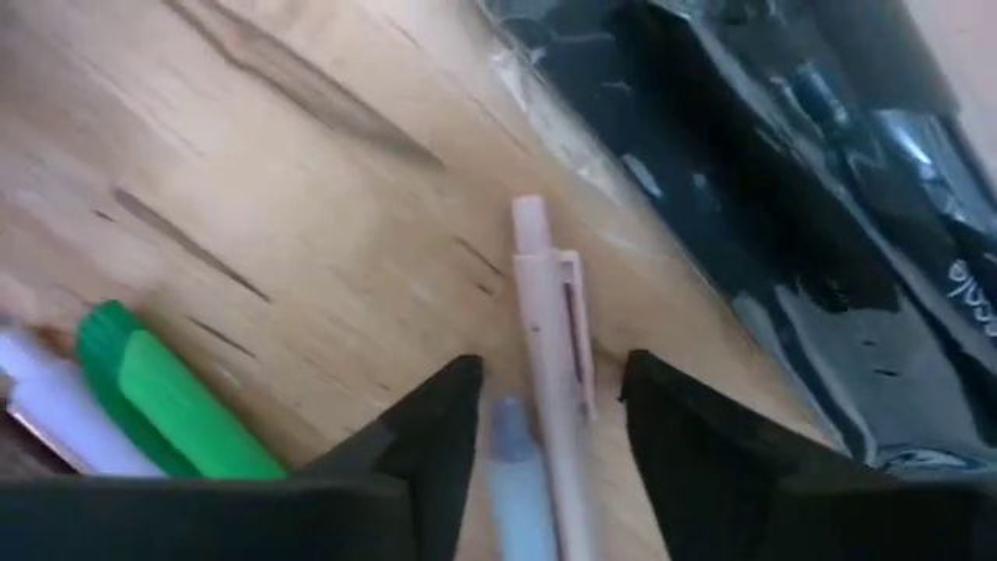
Question: From the camera's view, which side of the light-blue pen at (x=517, y=472) should you push, right or left, to slide it toward the green pen at (x=133, y=368)?
Answer: right

Question: If the arm picks up the light-blue pen at (x=517, y=472) and sets it down on the dark plastic packet at (x=770, y=109), is its sideways motion in the image leftward?
Answer: no

Question: Which way would you flick the dark plastic packet at (x=770, y=109), right or left from the camera's view, to widen its gap to the green pen at (x=133, y=368)?
Answer: right

Question: Treated as a south-up map, would the green pen at (x=133, y=368) lie to the south of the light-blue pen at (x=517, y=472)?
Answer: yes

Question: Sliding a ruler held flat across the picture from its top edge downward, which of the green pen at (x=133, y=368) or the dark plastic packet at (x=770, y=109) does the ruler reach first?
Answer: the dark plastic packet

